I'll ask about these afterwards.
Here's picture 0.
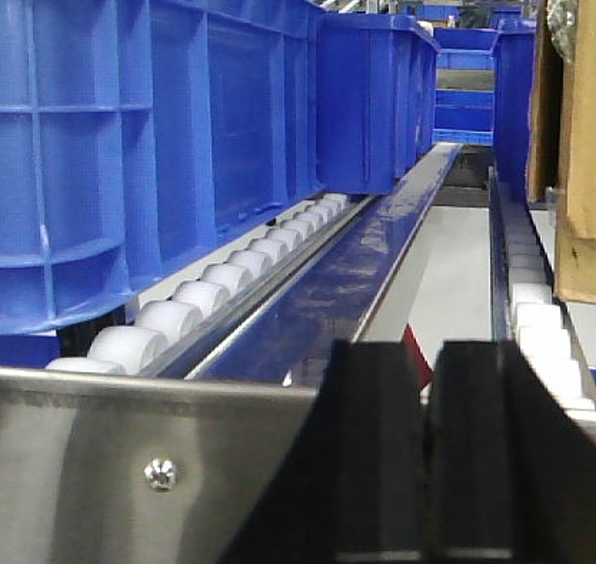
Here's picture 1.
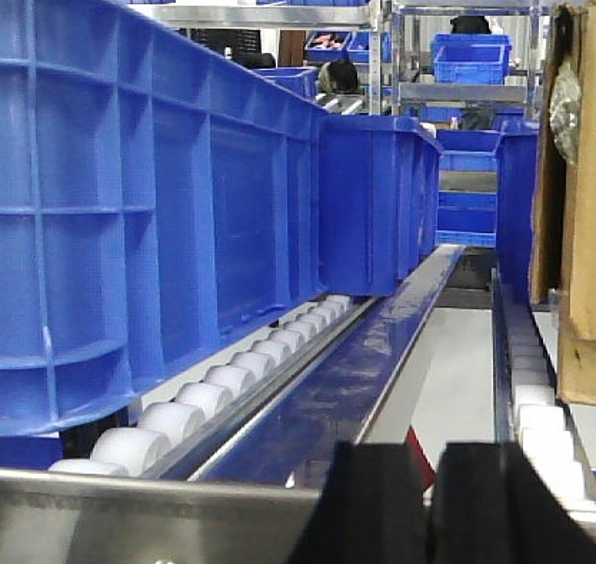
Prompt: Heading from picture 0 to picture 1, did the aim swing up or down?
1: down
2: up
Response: 2

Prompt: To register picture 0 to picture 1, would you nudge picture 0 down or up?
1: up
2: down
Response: 2

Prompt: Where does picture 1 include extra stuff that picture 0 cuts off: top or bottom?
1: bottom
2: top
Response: 2

